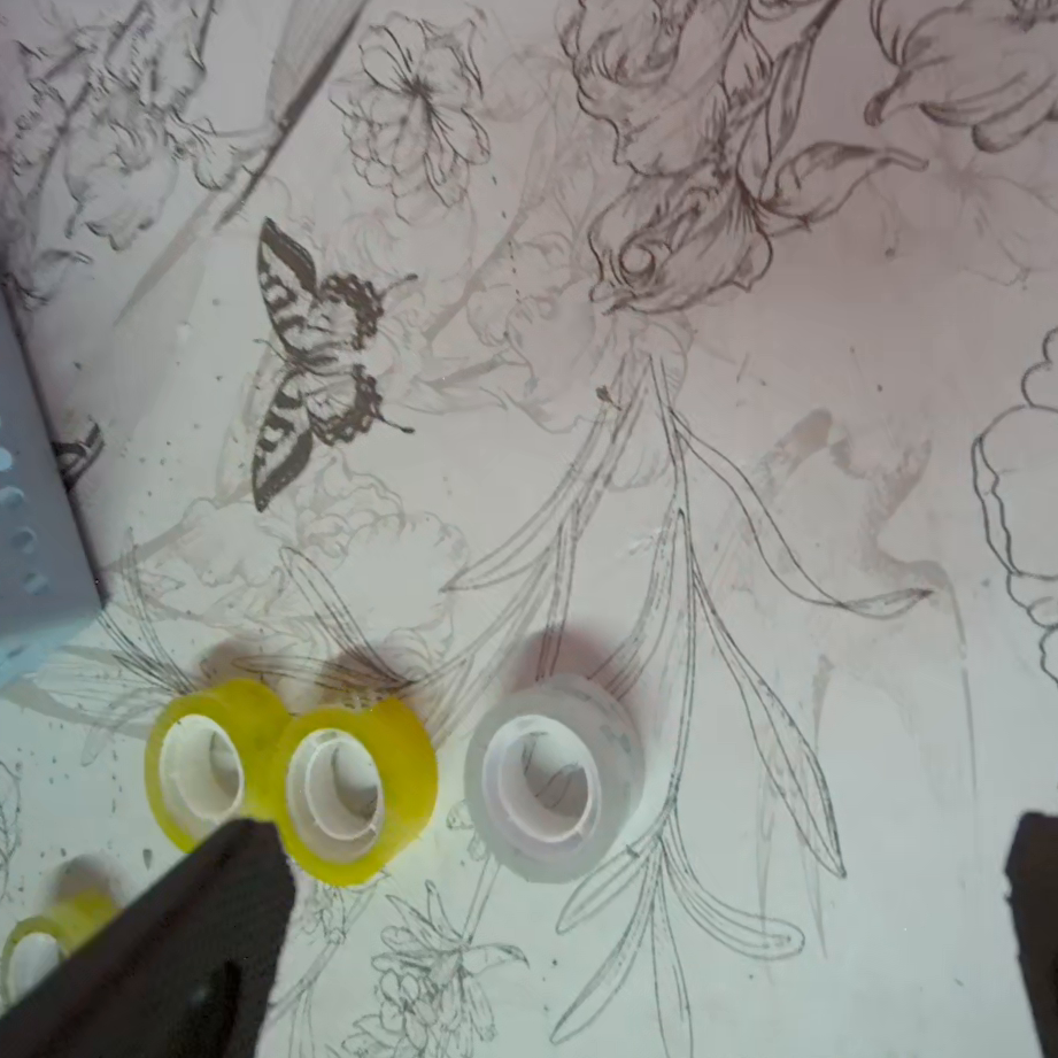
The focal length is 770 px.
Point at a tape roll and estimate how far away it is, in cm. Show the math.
Pixel: (551, 767)
Endpoints: (500, 858), (604, 691)
Size in the image = sqrt((604 - 500)**2 + (858 - 691)**2) = 197 px
Physical size ~ 5.3 cm
Distance = focal length * physical size / size in the image = 770 * 5.3 / 197 = 20.7 cm
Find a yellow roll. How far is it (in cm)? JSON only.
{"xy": [215, 739], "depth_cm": 26.5}
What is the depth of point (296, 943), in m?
0.255
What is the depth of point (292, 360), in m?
0.261
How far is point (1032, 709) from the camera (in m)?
0.185
